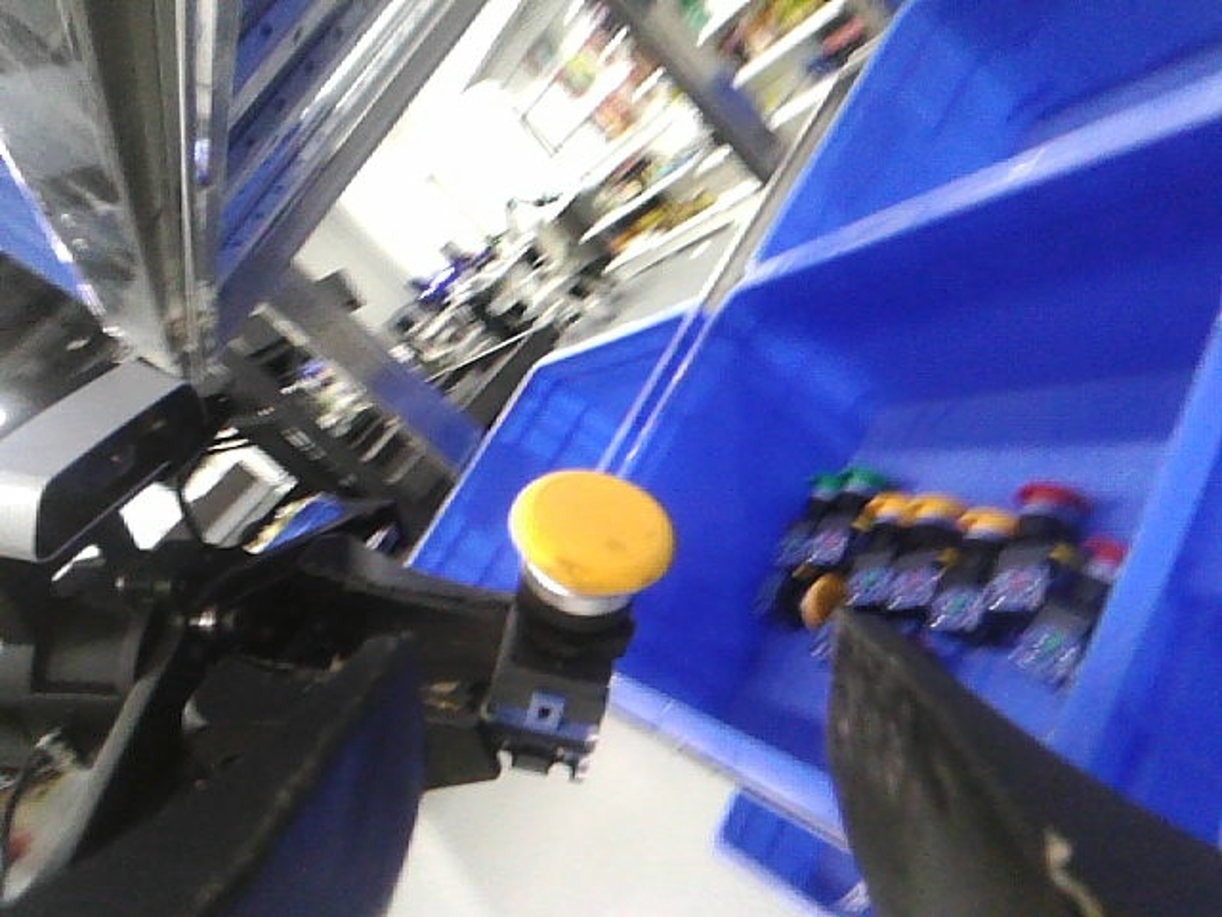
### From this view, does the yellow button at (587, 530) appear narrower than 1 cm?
no

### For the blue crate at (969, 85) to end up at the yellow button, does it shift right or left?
left

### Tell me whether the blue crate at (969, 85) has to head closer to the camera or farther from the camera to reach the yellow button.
closer

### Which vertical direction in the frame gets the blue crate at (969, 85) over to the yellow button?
down

